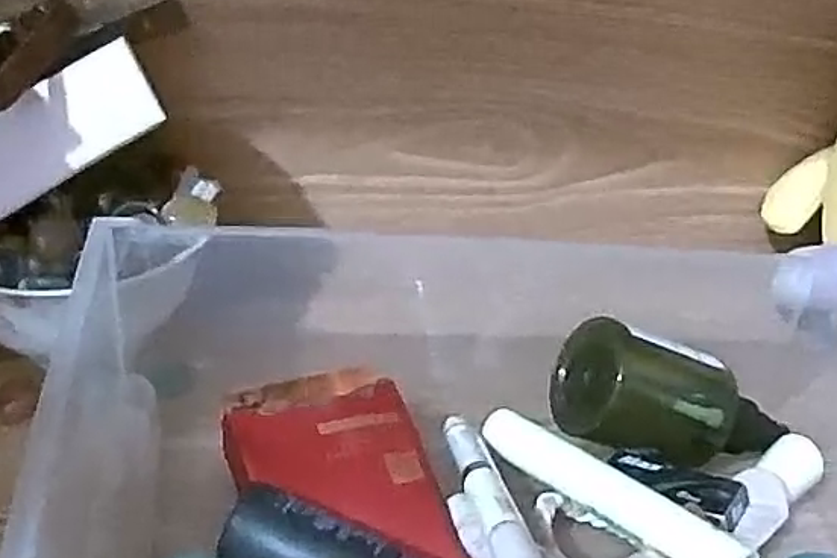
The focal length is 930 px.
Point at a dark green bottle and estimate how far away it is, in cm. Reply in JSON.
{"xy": [630, 391], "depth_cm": 29.2}
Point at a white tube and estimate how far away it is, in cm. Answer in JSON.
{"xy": [663, 528], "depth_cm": 26.2}
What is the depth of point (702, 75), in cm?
41.1
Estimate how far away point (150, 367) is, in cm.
29.8
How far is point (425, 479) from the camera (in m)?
0.278
